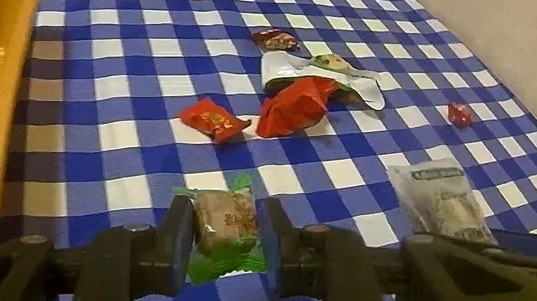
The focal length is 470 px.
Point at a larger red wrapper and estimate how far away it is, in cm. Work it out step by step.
Location: (296, 106)
Edge pixels: (256, 125), (338, 86)
Span in pixels = √((338 − 256)² + (125 − 86)²) = 91 px
True span ≈ 7.5 cm
Distance from the camera = focal length × true span / span in pixels = 470 × 7.5 / 91 = 38.7 cm
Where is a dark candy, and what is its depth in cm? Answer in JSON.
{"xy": [276, 38], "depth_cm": 47.0}
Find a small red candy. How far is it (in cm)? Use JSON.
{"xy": [458, 114], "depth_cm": 43.2}
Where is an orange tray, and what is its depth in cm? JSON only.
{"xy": [3, 98], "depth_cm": 25.6}
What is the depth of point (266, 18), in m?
0.53
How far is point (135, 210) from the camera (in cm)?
29.2
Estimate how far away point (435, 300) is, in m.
0.07
